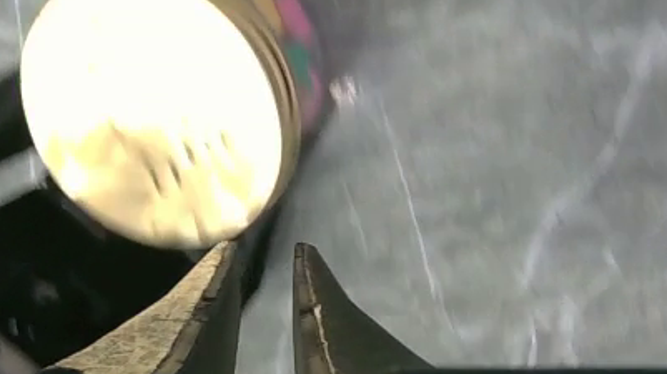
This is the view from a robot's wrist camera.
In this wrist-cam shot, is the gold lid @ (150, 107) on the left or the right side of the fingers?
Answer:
Left.
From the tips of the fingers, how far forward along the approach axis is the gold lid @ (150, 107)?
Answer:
About 0.055 m.
